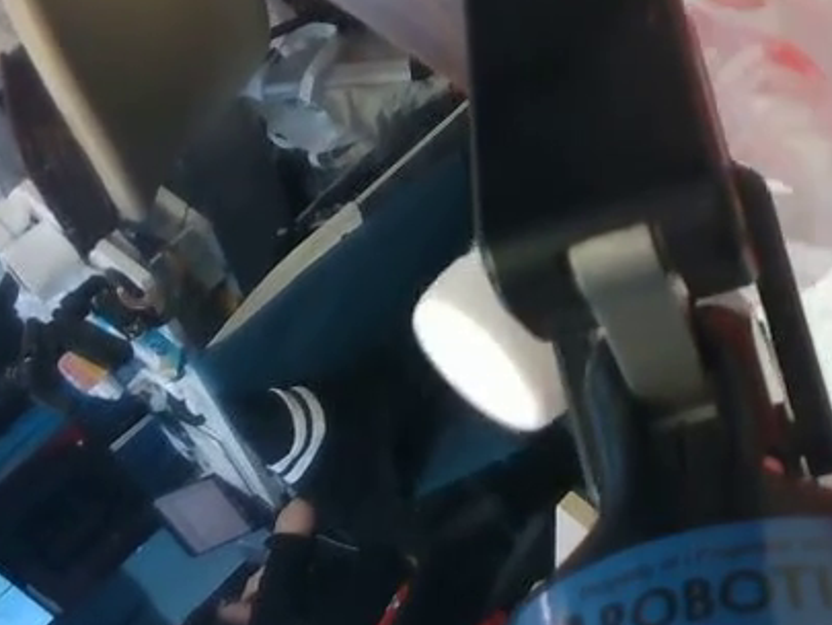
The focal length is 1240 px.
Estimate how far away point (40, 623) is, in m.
4.433
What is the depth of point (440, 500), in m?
2.625
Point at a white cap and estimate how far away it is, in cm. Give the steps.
Location: (485, 352)
Endpoints: (435, 282), (545, 423)
Apparent size = √((545 - 435)² + (423 - 282)²) = 179 px
True size ≈ 3.2 cm
Distance = focal length · true size / apparent size = 1240 · 3.2 / 179 = 22.2 cm
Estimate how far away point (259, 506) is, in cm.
297.3
